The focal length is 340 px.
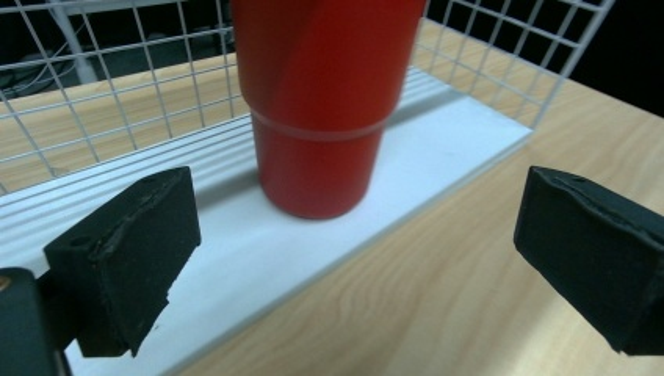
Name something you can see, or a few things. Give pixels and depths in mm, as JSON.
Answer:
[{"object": "red cup", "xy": [320, 110], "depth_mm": 145}]

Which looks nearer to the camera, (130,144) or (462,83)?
(130,144)

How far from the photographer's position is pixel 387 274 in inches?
8.00

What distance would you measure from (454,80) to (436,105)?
0.322ft

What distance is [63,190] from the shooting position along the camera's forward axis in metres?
0.211

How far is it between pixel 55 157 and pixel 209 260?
0.523 feet

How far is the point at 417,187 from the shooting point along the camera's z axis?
23.8cm

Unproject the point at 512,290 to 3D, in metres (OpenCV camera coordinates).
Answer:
(0.109, 0.061, 0.203)

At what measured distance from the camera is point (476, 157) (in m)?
0.271

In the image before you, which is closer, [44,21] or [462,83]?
[462,83]

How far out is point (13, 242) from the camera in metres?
0.183

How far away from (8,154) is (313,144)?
240 mm

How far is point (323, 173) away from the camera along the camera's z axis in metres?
0.176

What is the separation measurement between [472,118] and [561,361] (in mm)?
207

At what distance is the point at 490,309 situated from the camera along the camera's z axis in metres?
0.193

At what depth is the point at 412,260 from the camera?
0.212 meters

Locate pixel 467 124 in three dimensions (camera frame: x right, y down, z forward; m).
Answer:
(0.121, -0.057, 0.304)
